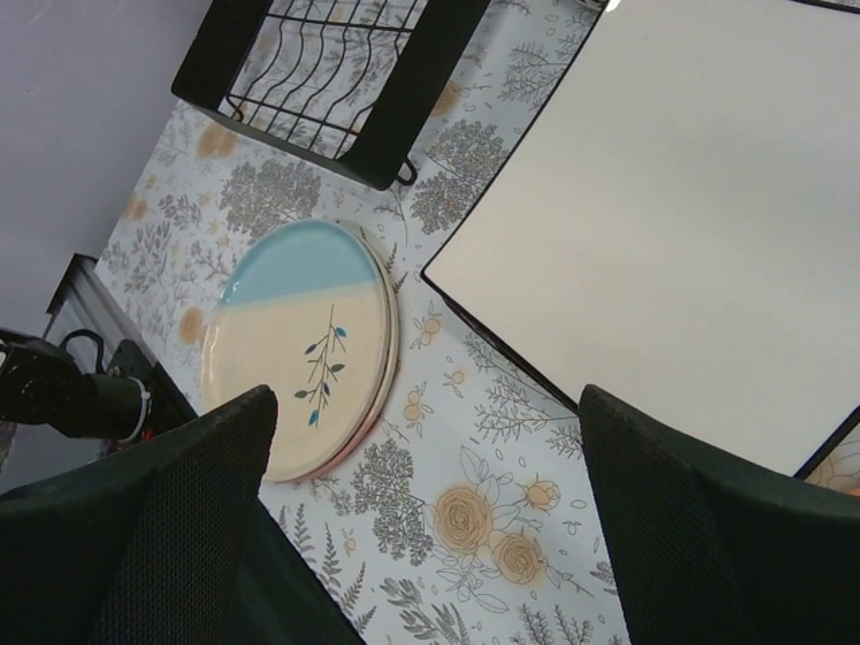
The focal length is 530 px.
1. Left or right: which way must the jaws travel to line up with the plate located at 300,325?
Should be left.
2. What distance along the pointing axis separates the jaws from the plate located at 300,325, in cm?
I'd say 18.8 cm.
